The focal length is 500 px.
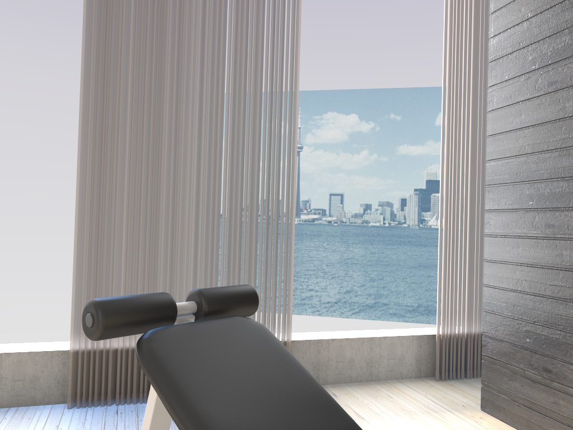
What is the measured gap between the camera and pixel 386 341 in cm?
296

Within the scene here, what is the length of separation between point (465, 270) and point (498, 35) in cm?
136

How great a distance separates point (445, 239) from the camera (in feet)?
9.86

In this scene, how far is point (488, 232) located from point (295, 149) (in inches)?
43.0

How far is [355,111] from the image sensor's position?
105 feet

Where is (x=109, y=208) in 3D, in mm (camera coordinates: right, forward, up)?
(-862, 2423, 31)

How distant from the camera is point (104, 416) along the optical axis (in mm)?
2288

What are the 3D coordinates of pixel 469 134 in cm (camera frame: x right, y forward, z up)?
(112, 305, 49)

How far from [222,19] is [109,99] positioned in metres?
0.72

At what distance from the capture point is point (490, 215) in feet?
8.18

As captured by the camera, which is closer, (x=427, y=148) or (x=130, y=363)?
(x=130, y=363)

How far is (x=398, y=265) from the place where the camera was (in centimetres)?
3104

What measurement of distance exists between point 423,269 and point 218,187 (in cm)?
2967

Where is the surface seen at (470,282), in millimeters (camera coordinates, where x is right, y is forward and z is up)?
(1128, 3045, -414)

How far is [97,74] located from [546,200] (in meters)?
2.16

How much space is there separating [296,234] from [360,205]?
455cm

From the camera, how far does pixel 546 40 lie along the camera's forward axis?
86.3 inches

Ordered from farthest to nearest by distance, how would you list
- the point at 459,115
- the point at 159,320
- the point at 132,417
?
the point at 459,115, the point at 132,417, the point at 159,320

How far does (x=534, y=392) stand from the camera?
7.19 ft

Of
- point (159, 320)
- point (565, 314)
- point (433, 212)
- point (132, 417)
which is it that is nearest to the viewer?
point (159, 320)

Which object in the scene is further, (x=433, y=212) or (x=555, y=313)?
(x=433, y=212)

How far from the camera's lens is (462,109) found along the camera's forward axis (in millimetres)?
3092

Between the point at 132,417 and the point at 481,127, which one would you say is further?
the point at 481,127
